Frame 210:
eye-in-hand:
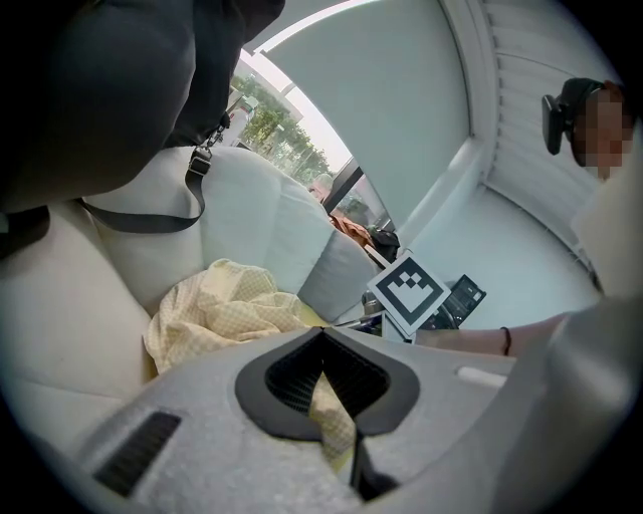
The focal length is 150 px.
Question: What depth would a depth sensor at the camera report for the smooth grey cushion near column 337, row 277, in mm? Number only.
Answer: 474

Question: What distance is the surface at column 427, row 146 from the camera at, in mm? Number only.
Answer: 1005

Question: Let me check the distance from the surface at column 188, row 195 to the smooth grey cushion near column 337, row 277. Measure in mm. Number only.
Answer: 425

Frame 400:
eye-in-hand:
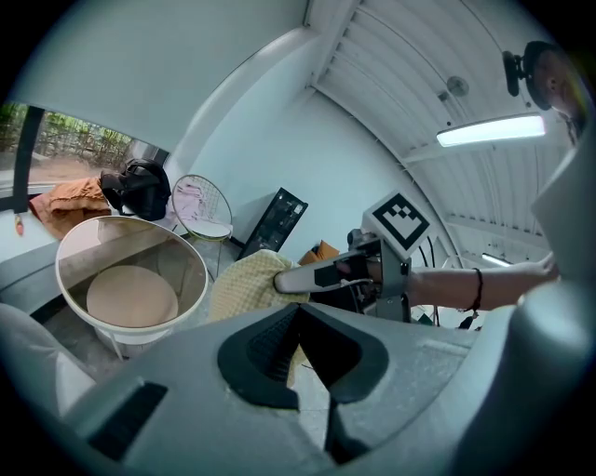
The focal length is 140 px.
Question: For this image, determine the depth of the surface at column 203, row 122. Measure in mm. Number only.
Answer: 747

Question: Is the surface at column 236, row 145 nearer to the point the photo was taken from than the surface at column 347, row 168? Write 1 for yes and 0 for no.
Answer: 1

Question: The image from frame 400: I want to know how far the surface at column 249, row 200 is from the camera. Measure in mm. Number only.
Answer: 1902

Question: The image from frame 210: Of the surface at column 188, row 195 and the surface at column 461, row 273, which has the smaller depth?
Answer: surface at column 188, row 195

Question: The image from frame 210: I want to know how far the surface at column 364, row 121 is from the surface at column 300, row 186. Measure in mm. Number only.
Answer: 622

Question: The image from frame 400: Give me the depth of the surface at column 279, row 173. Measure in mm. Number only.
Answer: 1881

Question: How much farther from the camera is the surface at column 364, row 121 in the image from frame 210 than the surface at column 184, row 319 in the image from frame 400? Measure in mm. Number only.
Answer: 344

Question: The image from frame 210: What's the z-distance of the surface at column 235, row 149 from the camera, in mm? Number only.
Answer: 326

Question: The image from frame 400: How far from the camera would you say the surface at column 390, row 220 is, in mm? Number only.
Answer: 136

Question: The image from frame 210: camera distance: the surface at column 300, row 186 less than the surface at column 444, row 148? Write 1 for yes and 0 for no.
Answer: 1

